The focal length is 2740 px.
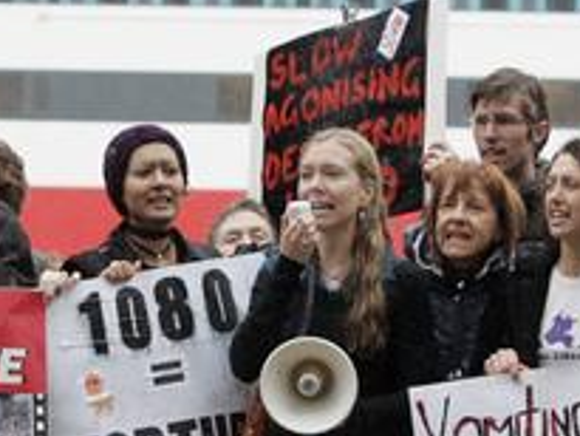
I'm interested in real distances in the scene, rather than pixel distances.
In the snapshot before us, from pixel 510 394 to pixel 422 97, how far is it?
1858 mm

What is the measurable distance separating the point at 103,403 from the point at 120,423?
0.22ft

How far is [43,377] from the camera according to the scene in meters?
6.90

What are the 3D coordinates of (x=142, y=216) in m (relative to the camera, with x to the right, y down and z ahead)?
(-0.39, 0.00, 7.29)

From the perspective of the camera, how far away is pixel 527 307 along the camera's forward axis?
6941mm

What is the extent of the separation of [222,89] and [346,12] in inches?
1881

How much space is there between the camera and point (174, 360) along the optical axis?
716 cm

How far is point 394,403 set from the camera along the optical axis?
22.3 ft

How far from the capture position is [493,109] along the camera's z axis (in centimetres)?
768

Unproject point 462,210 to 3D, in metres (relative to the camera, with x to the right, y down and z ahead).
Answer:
(0.43, -0.02, 6.89)

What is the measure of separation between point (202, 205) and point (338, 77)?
46856 millimetres

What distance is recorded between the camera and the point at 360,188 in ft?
22.6

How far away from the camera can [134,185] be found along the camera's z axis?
725 cm

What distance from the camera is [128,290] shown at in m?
7.11

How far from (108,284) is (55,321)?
0.17m

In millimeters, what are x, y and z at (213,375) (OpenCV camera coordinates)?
(-200, 412, 7192)
